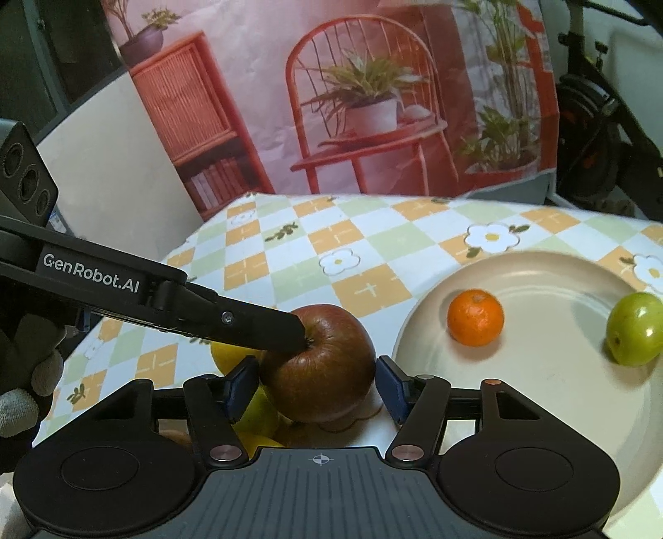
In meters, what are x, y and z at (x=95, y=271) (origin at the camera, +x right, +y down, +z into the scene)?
(-0.066, -0.005, 0.075)

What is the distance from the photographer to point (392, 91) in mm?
665

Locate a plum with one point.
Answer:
(634, 328)

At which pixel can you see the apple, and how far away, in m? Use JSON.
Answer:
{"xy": [319, 365], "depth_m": 0.132}

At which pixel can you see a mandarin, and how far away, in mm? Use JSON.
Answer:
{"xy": [475, 317], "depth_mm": 167}

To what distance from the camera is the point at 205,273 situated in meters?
0.380

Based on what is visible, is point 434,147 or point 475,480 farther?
point 434,147

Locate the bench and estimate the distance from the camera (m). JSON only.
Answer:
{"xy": [373, 257], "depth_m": 0.297}

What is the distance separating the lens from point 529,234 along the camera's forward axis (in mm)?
249

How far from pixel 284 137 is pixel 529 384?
738 mm

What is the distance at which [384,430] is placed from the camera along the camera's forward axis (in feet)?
0.546

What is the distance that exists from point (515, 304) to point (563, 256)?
2.29 inches

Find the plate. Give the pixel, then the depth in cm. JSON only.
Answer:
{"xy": [539, 373], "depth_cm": 14.8}

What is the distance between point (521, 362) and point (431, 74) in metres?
0.811

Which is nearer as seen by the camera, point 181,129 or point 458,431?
point 458,431

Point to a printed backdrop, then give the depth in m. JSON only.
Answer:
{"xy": [332, 104], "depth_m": 0.670}

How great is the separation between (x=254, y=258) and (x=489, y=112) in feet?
2.797

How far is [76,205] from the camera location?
0.918 meters

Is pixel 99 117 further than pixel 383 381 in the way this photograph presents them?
Yes

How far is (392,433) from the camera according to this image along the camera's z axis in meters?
0.163

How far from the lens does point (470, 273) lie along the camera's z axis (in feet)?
0.668

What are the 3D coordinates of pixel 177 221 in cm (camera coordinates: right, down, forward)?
(-52.9, -25.9, 106.1)

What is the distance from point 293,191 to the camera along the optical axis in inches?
31.21
